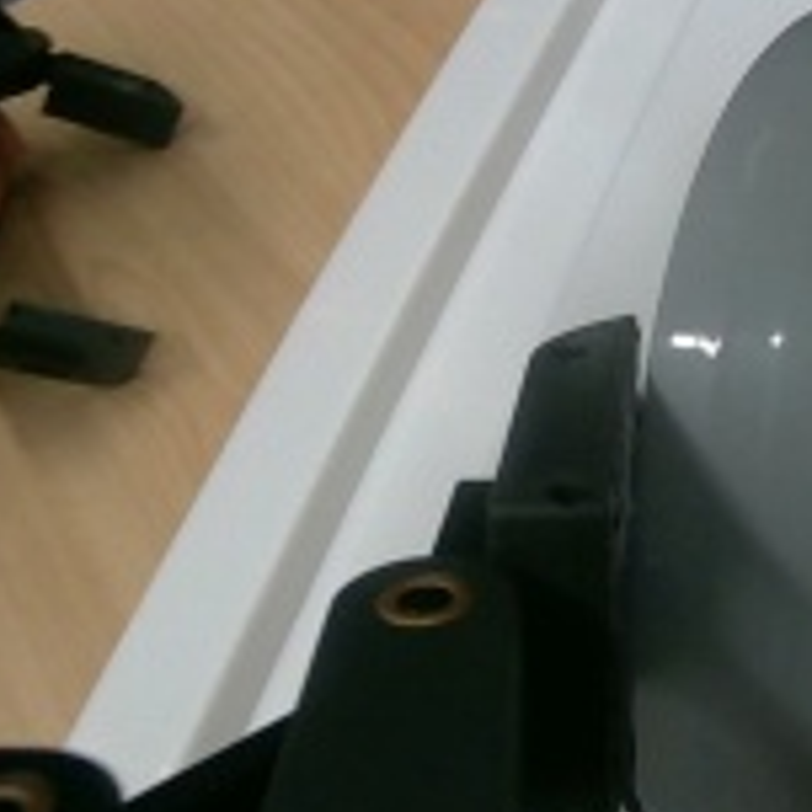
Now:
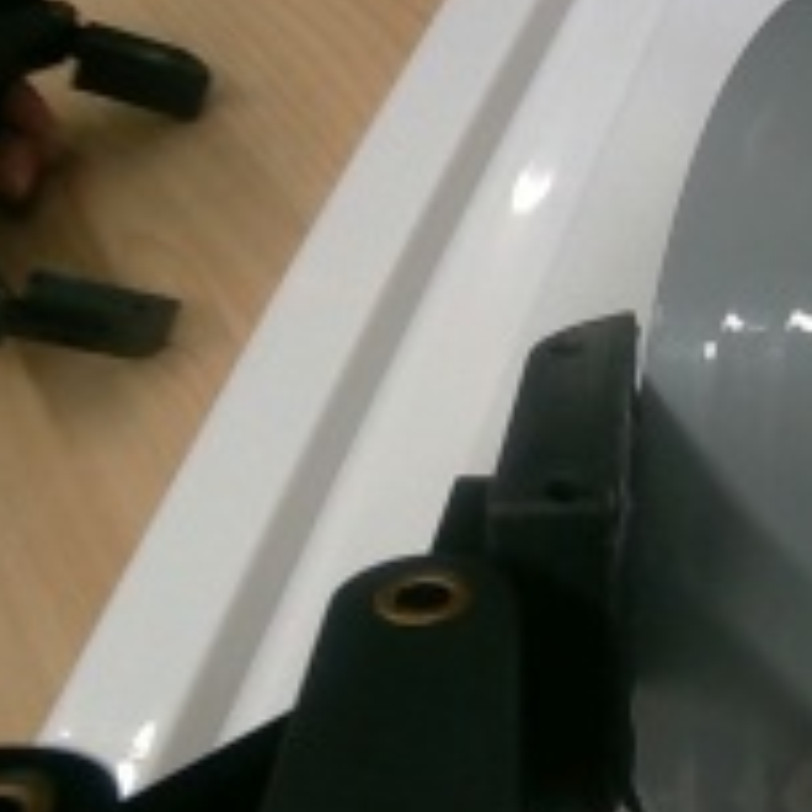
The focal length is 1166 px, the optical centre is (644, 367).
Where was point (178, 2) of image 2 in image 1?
[148, 31]
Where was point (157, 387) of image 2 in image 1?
[128, 415]
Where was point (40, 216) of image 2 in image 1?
[5, 240]
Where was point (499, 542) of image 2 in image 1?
on the gripper
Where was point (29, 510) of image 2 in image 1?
out of view
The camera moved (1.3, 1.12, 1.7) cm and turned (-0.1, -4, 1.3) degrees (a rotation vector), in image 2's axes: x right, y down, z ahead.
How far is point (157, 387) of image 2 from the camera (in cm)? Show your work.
In image 1: (128, 415)
Lens distortion: small
Without the rotation = (128, 415) rotated by (0.1, 4, -1.3) degrees = (224, 422)
Disparity in x = 224 − 157 = 67 px
Pixels from centre = 224 − 644 = -420 px
Depth = (focal length × move right − pixels from centre × move ahead) ÷ disparity = (1166 × 1.3 − (-420) × 1.7) ÷ 67 = (1515.8 − (-714)) ÷ 67 = 2229.8 ÷ 67 = 33.3 cm
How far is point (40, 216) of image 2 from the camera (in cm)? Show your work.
In image 1: (5, 240)
Lens distortion: small
Without the rotation = (5, 240) rotated by (0.1, 4, -1.3) degrees = (104, 256)
Disparity in x = 104 − 40 = 64 px
Pixels from centre = 104 − 644 = -540 px
Depth = (focal length × move right − pixels from centre × move ahead) ÷ disparity = (1166 × 1.3 − (-540) × 1.7) ÷ 64 = (1515.8 − (-918)) ÷ 64 = 2433.8 ÷ 64 = 38.0 cm
